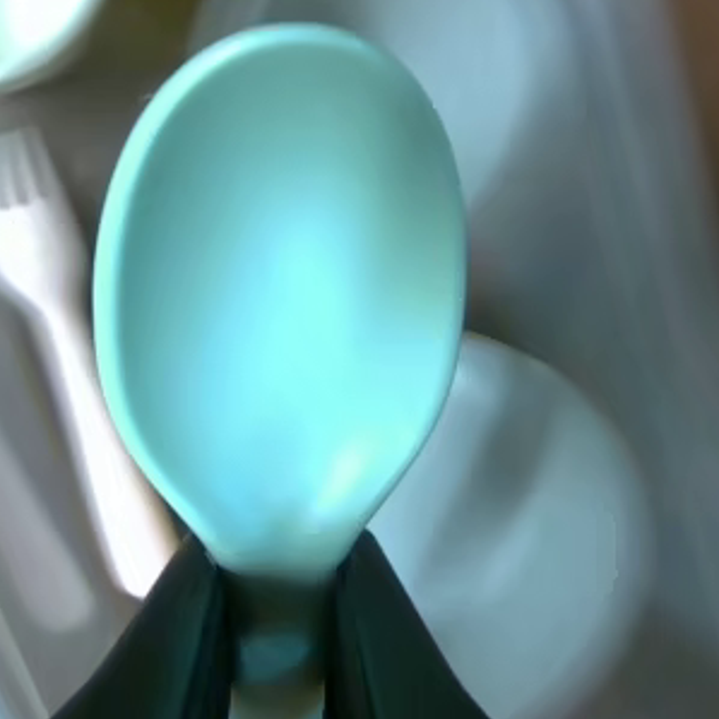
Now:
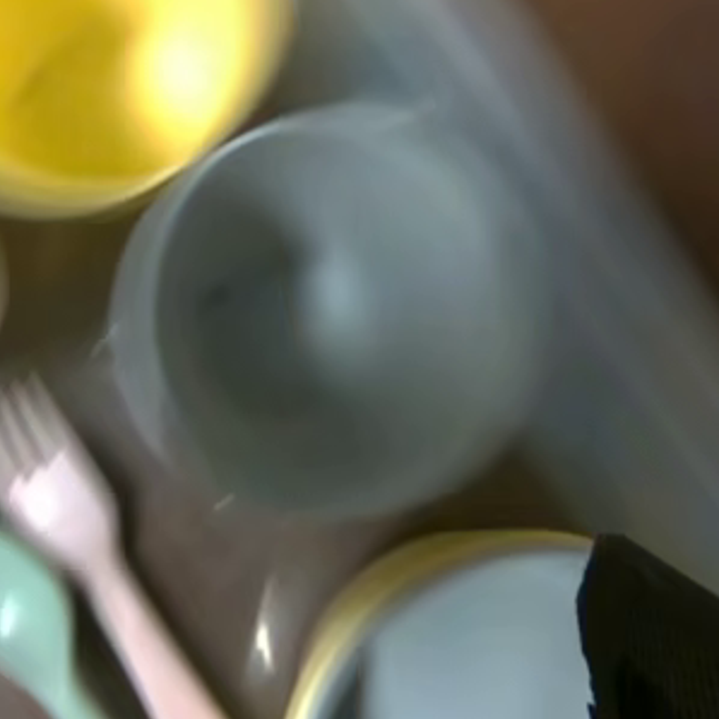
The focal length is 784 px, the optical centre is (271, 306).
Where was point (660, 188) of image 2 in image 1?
out of view
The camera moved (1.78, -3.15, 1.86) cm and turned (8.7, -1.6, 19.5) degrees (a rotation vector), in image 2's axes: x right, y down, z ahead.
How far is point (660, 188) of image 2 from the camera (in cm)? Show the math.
Same point in image 1: out of view, so can't triangulate
Depth by eye ≈ 26.7 cm
